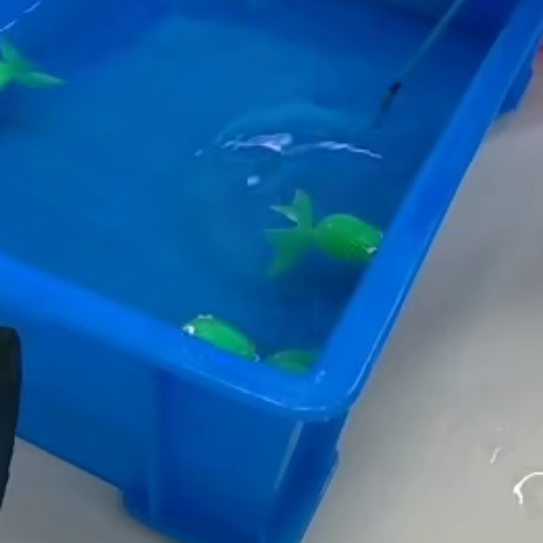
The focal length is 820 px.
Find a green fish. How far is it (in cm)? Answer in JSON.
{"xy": [342, 238], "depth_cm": 26.3}
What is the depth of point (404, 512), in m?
0.23
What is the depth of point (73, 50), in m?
0.32
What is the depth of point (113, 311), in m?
0.16
